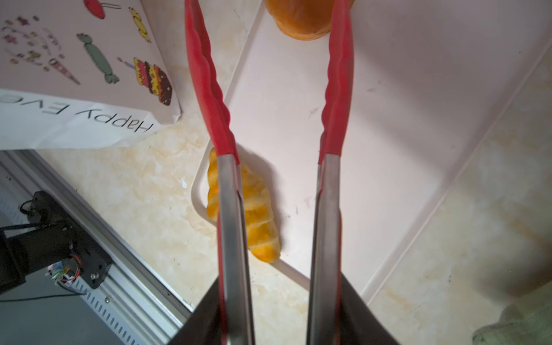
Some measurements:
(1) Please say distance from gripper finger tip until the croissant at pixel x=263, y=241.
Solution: 140 millimeters
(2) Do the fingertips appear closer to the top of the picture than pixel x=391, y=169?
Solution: no
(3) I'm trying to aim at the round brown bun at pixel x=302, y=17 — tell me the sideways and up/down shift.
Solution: 23 millimeters to the right, 129 millimeters up
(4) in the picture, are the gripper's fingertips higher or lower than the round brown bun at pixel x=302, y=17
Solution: lower
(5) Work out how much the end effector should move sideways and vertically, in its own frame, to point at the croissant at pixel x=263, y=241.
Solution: 18 millimeters to the left, 87 millimeters down
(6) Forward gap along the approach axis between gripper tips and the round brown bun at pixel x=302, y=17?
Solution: 179 millimeters
